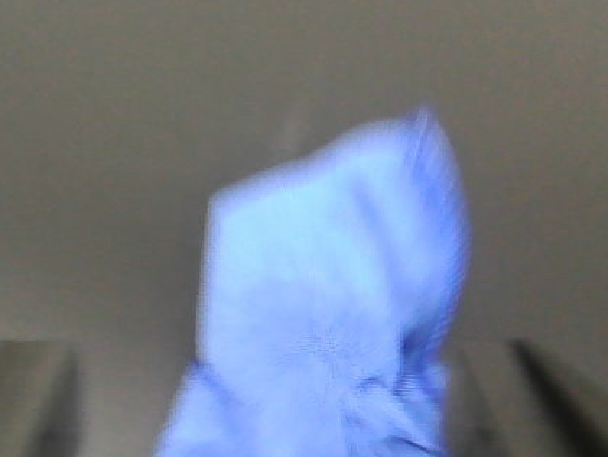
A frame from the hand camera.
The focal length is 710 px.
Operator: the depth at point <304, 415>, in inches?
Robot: approximately 10.9 inches
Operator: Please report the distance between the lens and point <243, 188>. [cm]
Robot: approximately 31.3 centimeters
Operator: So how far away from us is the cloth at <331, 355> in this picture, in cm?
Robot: approximately 28.1 centimeters
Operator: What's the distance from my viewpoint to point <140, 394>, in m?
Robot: approximately 0.282 meters
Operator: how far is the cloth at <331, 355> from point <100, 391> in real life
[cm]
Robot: approximately 9.2 centimeters
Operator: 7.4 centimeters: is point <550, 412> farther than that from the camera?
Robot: yes
